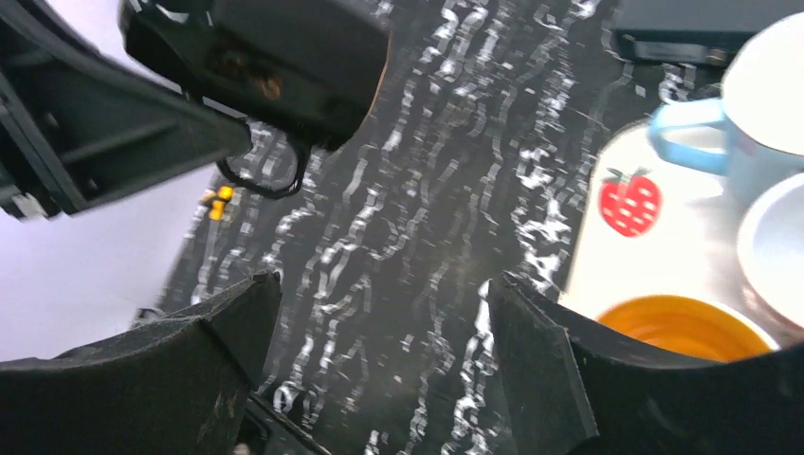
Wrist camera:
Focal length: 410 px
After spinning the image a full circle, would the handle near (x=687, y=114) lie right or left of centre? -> right
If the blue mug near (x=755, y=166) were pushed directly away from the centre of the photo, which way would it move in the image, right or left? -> right
